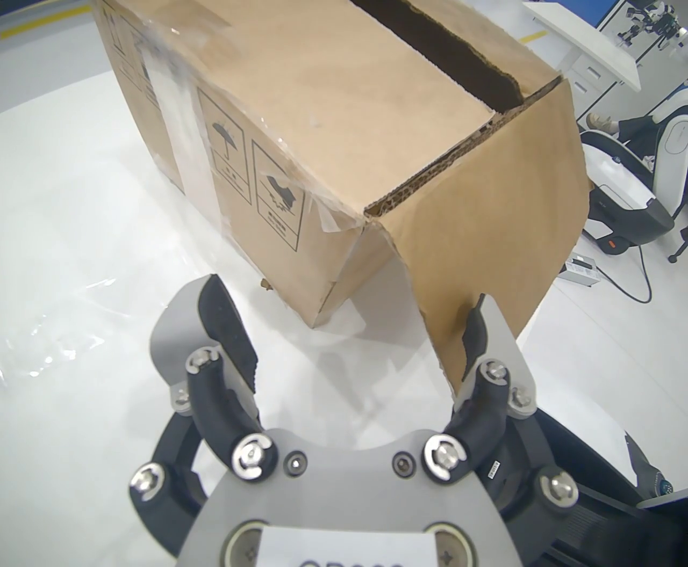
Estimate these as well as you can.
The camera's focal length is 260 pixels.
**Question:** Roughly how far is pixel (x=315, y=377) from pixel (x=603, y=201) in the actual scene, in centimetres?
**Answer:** Straight line: 179.3 centimetres.

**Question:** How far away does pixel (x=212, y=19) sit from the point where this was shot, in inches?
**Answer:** Around 4.5 inches.

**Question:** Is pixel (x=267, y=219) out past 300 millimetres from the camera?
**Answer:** No

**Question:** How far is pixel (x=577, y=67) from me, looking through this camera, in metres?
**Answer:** Approximately 1.840 metres.

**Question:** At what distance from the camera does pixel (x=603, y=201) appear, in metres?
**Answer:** Roughly 1.264 metres.

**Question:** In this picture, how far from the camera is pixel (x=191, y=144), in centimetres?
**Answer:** 14.9 centimetres, roughly.

